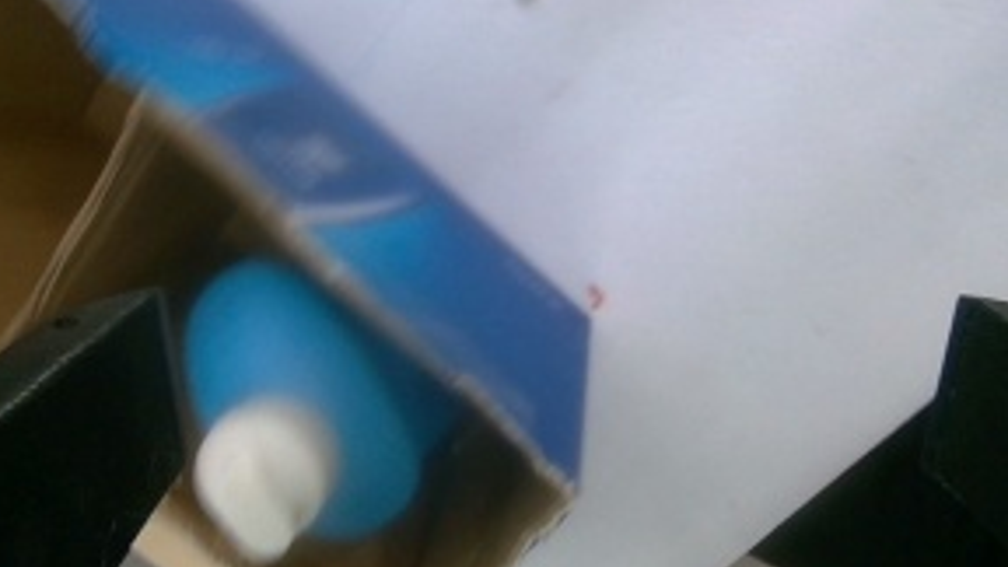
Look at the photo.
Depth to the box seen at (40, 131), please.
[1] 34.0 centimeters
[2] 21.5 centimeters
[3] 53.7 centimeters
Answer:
1
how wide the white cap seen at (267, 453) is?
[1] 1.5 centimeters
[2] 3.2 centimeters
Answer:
2
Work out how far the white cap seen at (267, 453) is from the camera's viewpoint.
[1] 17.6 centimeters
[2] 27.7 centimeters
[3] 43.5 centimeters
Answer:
1
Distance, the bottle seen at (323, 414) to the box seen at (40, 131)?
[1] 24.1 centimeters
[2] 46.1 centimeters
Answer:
1
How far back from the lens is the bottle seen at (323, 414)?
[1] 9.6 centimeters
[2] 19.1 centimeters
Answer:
2
